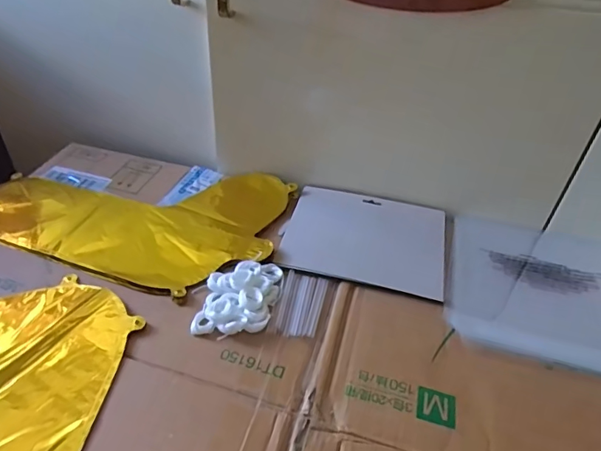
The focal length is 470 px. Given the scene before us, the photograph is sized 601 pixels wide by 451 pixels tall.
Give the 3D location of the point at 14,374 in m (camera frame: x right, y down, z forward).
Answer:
(-0.261, 0.136, 0.415)

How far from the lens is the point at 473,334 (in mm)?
500

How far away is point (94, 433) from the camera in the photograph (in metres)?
0.384

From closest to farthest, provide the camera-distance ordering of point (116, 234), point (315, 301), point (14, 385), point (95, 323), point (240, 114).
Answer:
point (14, 385) → point (95, 323) → point (315, 301) → point (116, 234) → point (240, 114)

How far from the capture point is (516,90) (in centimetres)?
67.1

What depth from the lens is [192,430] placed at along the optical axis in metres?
0.394

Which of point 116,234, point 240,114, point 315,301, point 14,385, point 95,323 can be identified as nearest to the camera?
point 14,385

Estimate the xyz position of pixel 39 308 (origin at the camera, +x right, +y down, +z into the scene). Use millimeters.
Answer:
(-271, 86, 473)

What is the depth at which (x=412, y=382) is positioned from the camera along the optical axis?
44.8 cm

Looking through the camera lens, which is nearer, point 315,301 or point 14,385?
point 14,385

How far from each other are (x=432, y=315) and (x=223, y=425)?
246mm

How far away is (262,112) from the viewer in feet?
2.252

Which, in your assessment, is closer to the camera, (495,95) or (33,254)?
(33,254)

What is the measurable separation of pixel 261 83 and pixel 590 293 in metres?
0.490

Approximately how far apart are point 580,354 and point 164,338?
1.380 ft

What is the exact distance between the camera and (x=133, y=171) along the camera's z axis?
0.684 m

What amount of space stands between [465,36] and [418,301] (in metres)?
0.396

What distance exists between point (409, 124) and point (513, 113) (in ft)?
0.463

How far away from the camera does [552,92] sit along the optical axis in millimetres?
653

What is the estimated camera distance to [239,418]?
0.405 metres

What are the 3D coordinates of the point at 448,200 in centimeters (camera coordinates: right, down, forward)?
(22.1, -3.7, 71.7)

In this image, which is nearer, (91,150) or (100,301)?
(100,301)

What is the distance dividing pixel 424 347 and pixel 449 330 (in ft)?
0.122
